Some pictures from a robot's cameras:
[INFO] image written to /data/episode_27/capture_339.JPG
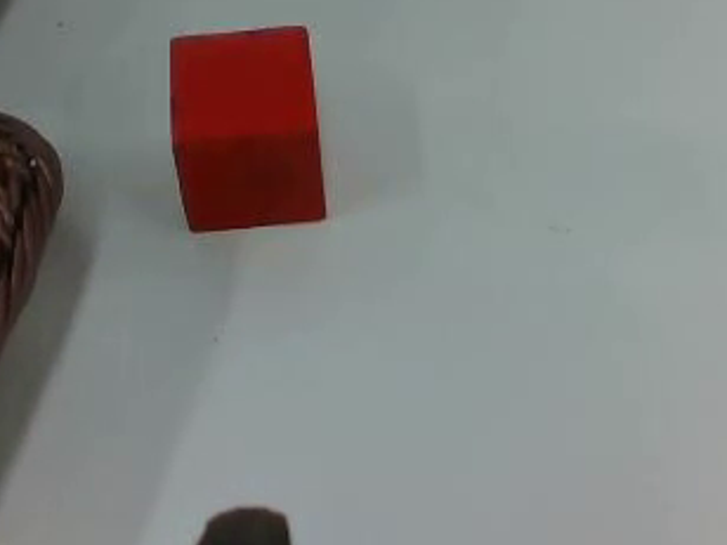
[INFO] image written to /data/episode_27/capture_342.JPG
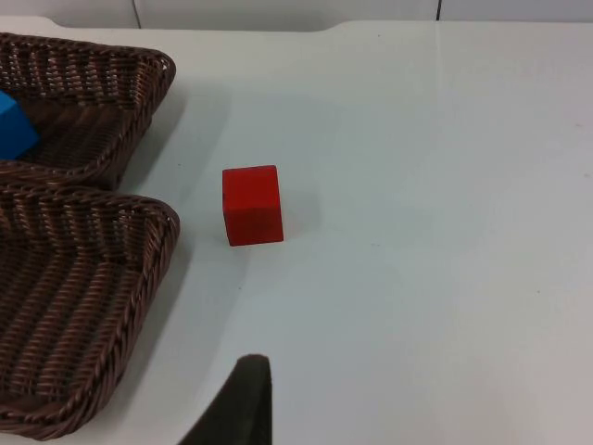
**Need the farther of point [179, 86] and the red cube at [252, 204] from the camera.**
It's point [179, 86].

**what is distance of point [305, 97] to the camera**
Close to 0.631 m.

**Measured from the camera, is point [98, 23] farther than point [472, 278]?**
yes

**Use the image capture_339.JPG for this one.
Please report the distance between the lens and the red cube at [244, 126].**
Roughly 0.461 m from the viewpoint.

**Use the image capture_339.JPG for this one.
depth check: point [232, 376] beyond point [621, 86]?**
no

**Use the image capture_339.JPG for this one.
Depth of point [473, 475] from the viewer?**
About 0.434 m from the camera.

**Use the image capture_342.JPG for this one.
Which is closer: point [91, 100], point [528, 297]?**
The closer one is point [528, 297].

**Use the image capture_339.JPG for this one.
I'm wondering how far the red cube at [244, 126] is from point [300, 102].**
About 0.021 m, straight-line.

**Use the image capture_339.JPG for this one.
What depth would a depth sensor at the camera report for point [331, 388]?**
Looks like 0.456 m.

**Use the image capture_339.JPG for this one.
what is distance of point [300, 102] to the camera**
About 0.467 m from the camera.

